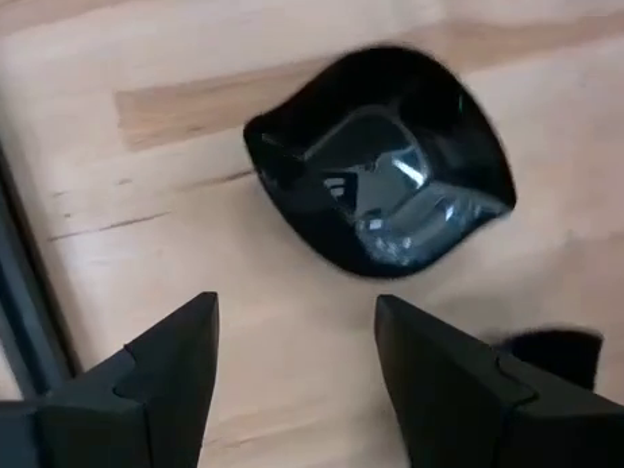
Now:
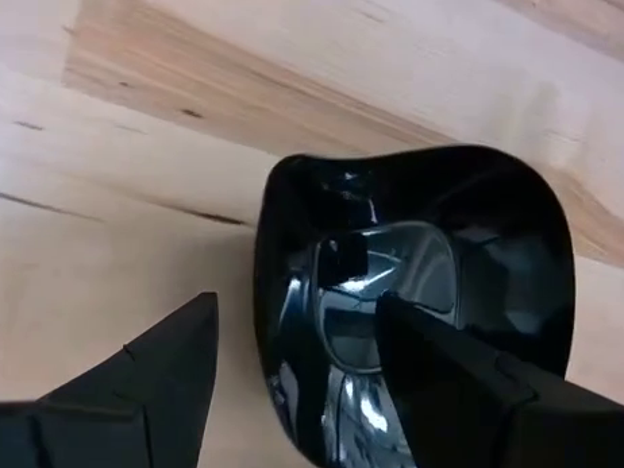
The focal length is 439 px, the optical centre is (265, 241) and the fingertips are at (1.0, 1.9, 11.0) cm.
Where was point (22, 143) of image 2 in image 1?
[127, 191]
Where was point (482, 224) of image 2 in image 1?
[398, 93]
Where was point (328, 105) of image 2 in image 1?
[259, 81]
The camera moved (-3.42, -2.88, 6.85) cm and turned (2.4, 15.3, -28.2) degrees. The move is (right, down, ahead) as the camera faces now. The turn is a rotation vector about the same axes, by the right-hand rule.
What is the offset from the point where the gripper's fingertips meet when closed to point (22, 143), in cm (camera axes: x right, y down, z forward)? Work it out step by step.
Same point in image 1: (127, 191)
Lens distortion: small
With the camera's turn undone = (127, 191) rotated by (-2.4, -15.3, 28.2) degrees = (32, 108)
Parallax in y = 108 - 143 = -35 px
Pixels from centre = 108 - 241 = -133 px
Depth = (focal length * move down - pixels from centre * move ahead) / parallax = (439 * (-2.88) - (-133) * 6.85) / (-35) = (-1264.32 - (-911.05)) / (-35) = -353.27 / (-35) = 10.1 cm
Right of the camera = (x - centre x) * depth / focal length = (22 - 265) * 10.1 / 439 = -5.6 cm
Down from the camera = (y - centre y) * depth / focal length = (143 - 241) * 10.1 / 439 = -2.3 cm
Offset = (right, down, depth) - fingertips = (-5.6, -2.3, 10.1) - (1.0, 1.9, 11.0) = (-6.6, -4.2, -0.9) cm
Between the fingers? no
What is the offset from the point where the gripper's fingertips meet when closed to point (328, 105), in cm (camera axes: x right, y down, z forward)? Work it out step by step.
Same point in image 1: (259, 81)
Lens distortion: small
With the camera's turn undone = (259, 81) rotated by (-2.4, -15.3, 28.2) degrees = (218, 86)
Parallax in x = 218 - 328 = -110 px
Pixels from centre = 218 - 265 = -47 px
Depth = (focal length * move right - pixels from centre * move ahead) / parallax = (439 * (-3.42) - (-47) * 6.85) / (-110) = (-1501.38 - (-321.95)) / (-110) = -1179.43 / (-110) = 10.7 cm
Right of the camera = (x - centre x) * depth / focal length = (328 - 265) * 10.7 / 439 = 1.5 cm
Down from the camera = (y - centre y) * depth / focal length = (105 - 241) * 10.7 / 439 = -3.3 cm
Offset = (right, down, depth) - fingertips = (1.5, -3.3, 10.7) - (1.0, 1.9, 11.0) = (0.5, -5.2, -0.3) cm
Between the fingers? no
